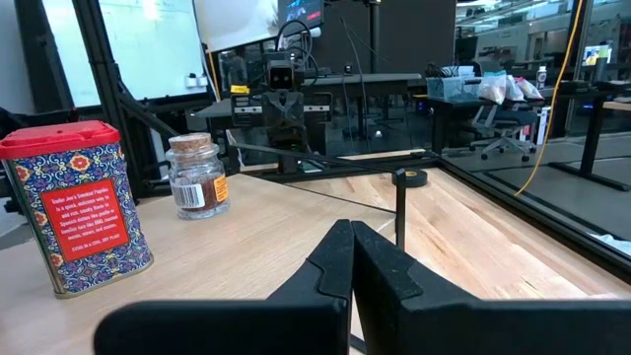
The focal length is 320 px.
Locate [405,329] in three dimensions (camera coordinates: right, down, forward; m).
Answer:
(0.015, 0.026, 0.055)

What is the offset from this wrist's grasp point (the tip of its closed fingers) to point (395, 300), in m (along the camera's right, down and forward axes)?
(0.003, 0.004, -0.049)

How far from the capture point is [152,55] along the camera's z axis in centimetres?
246.6

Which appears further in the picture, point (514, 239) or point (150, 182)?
point (150, 182)

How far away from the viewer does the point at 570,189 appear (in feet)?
8.534

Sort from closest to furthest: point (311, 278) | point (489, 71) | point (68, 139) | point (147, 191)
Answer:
1. point (311, 278)
2. point (68, 139)
3. point (147, 191)
4. point (489, 71)

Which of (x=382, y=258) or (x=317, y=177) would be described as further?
(x=317, y=177)

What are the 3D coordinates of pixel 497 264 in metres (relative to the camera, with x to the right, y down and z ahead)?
(0.224, 0.110, 0.404)

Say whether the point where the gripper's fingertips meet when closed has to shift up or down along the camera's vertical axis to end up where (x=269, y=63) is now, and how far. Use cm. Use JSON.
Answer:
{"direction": "up", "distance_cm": 22.6}

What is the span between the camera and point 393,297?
61 mm

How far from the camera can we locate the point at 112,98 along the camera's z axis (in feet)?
2.196

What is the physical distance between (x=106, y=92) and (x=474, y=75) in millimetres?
2077

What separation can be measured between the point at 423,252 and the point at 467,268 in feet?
0.198

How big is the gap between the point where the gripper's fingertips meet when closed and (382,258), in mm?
34

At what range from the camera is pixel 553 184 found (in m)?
2.718

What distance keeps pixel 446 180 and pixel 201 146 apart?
1.652ft

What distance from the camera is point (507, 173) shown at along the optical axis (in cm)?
302.3

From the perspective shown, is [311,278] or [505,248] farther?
[505,248]

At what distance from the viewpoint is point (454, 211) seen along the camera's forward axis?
1.831 feet

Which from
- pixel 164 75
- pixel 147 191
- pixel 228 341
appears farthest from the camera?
pixel 164 75

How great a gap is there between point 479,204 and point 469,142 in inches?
132.32

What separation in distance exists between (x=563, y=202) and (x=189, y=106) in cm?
302.9

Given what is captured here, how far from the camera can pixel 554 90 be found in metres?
2.140

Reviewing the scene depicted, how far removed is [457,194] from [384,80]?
583mm

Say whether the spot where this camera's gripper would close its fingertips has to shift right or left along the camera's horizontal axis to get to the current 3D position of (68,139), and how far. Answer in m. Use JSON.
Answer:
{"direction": "left", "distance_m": 0.283}

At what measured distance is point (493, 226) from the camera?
496mm

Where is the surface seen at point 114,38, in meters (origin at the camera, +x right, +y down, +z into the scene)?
(-1.508, -1.019, 2.307)
